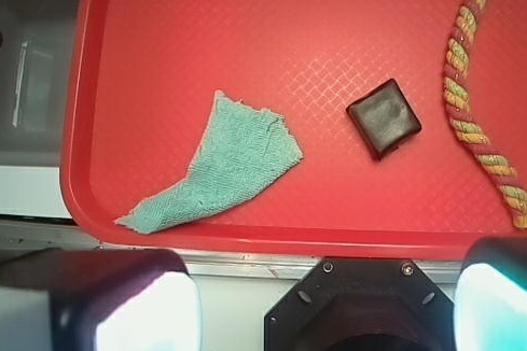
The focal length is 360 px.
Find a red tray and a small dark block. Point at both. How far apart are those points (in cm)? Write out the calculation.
Red tray: pixel (308, 236), depth ≈ 27.0 cm
Small dark block: pixel (383, 117), depth ≈ 26.3 cm
Gap across the image ≈ 10.5 cm
Depth gap = 27.0 - 26.3 = 0.7 cm
Distance = sqrt(gap across the image^2 + depth gap^2) = sqrt(10.5^2 + 0.7^2) = 10.5 cm
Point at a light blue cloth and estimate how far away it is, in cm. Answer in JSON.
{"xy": [223, 164], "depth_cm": 27.5}
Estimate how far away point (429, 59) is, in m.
0.290
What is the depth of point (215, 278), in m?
0.278
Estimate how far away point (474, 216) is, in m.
0.277
